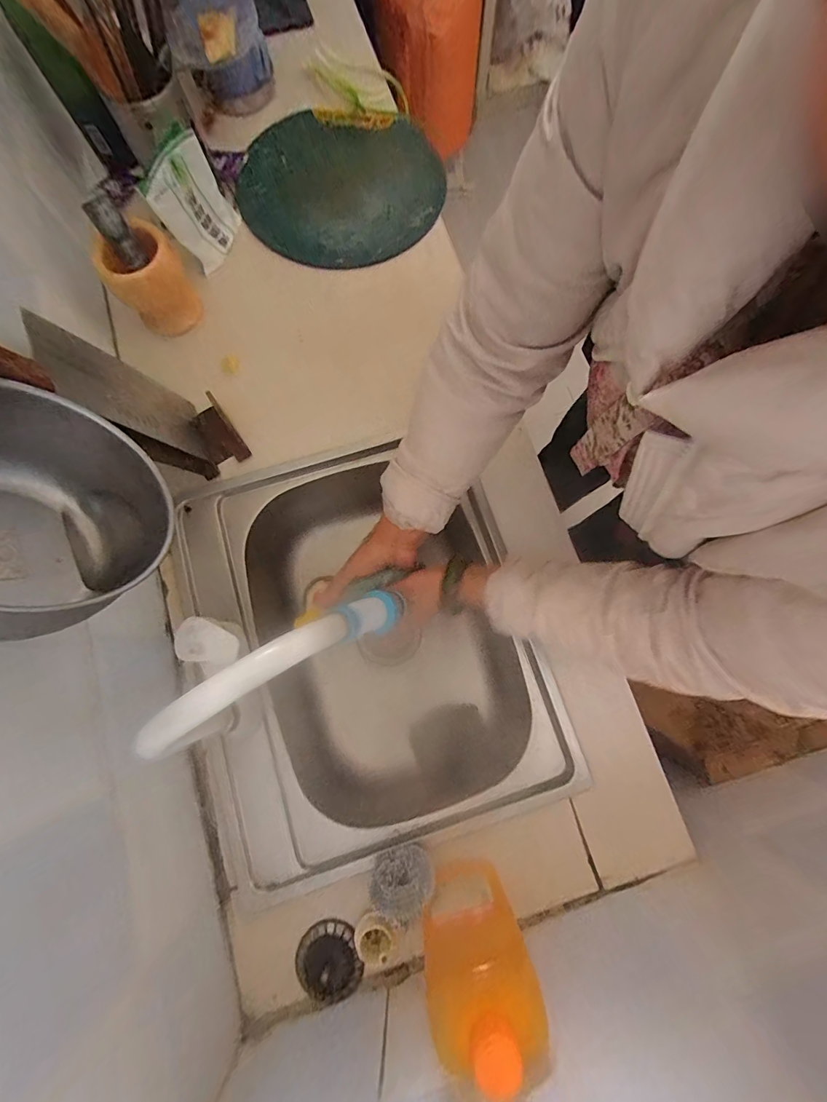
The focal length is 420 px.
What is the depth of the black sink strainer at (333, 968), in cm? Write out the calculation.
Edges: (327, 918), (327, 1006)
Physical span ≈ 9.4 cm
Span in the image = 1006 - 918 = 88 px
Distance = focal length * physical span / span in the image = 420 * 9.4 / 88 = 44.9 cm
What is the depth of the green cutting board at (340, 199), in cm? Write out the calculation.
Edges: (236, 189), (446, 189)
Physical span ≈ 34.4 cm
Span in the image = 446 - 236 = 210 px
Distance = focal length * physical span / span in the image = 420 * 34.4 / 210 = 68.8 cm
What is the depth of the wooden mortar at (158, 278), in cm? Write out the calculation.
Edges: (131, 218), (186, 333)
Physical span ≈ 17.4 cm
Span in the image = sqrt((186 - 131)^2 + (333 - 218)^2) = 127 px
Distance = focal length * physical span / span in the image = 420 * 17.4 / 127 = 57.5 cm
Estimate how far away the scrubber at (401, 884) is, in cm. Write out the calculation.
Edges: (405, 842), (404, 926)
Physical span ≈ 8.9 cm
Span in the image = sqrt((405 - 404)^2 + (926 - 842)^2) = 84 px
Distance = focal length * physical span / span in the image = 420 * 8.9 / 84 = 44.5 cm
